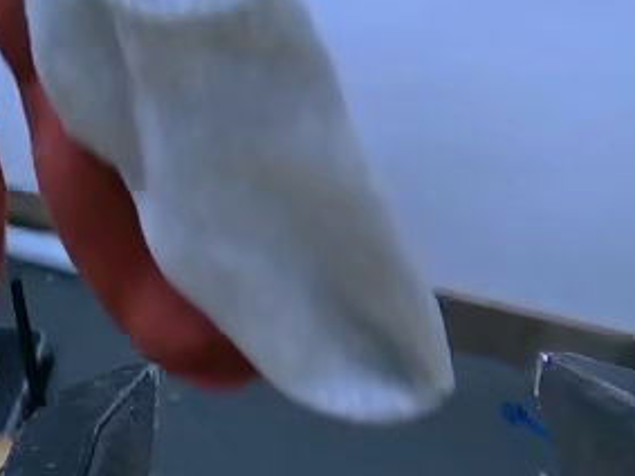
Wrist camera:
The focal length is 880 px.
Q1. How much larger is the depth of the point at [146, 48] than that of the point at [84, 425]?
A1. 13.5 cm

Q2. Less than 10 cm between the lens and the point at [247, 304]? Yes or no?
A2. no

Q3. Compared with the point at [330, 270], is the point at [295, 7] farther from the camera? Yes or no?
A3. no

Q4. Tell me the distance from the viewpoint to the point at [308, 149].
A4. 22.7 cm

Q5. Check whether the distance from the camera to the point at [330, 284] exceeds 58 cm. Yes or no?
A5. no

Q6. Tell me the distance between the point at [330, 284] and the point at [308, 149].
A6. 4.5 cm

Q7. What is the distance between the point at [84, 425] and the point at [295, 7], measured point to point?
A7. 15.1 cm

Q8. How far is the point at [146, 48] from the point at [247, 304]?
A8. 8.2 cm

